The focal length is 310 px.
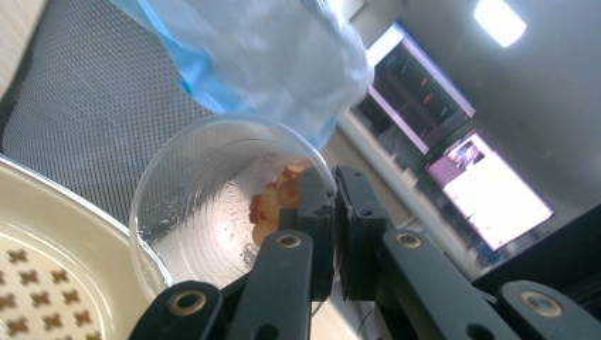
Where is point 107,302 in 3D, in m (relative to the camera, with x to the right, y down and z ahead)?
(-0.092, 0.063, 0.146)

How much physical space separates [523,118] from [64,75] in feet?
11.684

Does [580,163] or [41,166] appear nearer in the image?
[41,166]

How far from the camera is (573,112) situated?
2.536 meters

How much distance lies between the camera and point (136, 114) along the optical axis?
0.200 meters

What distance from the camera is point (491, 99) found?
303.6 centimetres

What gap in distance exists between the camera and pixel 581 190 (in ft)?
9.095

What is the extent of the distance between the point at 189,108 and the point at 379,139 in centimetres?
165.7

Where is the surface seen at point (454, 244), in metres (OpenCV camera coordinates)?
(0.727, 0.352, 1.444)

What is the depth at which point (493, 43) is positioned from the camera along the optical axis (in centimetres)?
285.4

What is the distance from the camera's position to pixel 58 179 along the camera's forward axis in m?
0.224

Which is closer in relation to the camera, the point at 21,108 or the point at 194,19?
the point at 194,19

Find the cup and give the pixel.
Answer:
[193,208]

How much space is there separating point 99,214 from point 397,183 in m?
1.419

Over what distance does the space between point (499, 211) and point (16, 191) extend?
6.208ft

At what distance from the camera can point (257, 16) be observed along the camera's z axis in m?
0.155

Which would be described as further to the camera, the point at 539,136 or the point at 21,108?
the point at 539,136

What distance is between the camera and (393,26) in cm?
335.9
